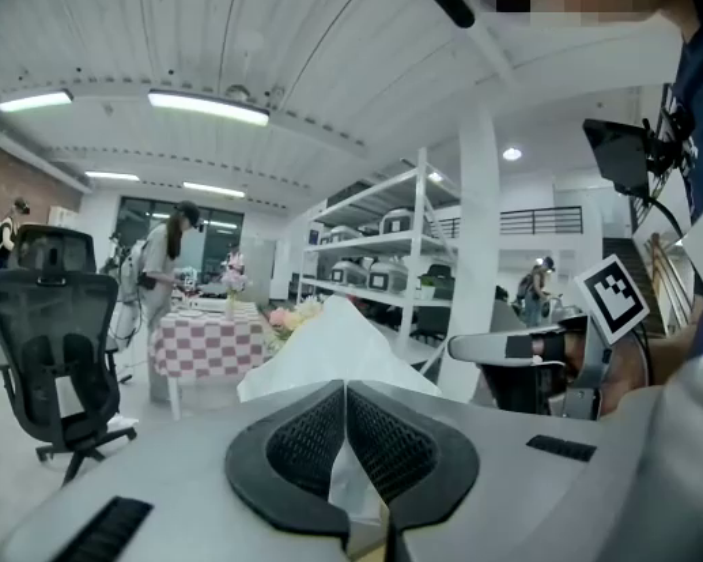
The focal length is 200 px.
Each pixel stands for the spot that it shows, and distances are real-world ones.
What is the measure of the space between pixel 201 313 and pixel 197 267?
165.38 inches

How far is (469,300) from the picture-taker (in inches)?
53.30

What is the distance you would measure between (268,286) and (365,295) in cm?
424.9

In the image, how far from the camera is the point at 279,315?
0.436 m

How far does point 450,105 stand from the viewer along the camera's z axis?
1.556 m

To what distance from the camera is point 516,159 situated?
4.380 metres

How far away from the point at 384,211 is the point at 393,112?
3.684ft

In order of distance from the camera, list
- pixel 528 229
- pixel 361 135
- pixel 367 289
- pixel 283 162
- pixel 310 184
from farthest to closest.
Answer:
1. pixel 528 229
2. pixel 310 184
3. pixel 283 162
4. pixel 361 135
5. pixel 367 289

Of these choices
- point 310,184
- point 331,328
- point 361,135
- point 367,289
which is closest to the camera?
point 331,328

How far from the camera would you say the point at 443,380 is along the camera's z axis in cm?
141.8

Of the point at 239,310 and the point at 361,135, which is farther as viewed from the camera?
the point at 361,135

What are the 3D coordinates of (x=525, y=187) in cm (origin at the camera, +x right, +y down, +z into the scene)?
(554.1, -295.0, 510.6)

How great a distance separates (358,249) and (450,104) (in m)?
1.765

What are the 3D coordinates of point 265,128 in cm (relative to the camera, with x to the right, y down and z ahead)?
(-110.5, -200.7, 220.0)

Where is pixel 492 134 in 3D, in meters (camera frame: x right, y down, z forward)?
(1.201, -1.229, 1.322)

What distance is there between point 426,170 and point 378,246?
72.2cm

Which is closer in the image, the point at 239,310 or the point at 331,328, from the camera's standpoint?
the point at 331,328

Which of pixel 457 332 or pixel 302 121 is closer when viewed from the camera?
pixel 457 332

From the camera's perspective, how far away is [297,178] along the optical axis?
370.1cm

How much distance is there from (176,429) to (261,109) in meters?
2.335

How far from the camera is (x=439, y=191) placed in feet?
4.666

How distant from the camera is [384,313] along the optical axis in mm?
2517

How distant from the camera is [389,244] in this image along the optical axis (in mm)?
1557
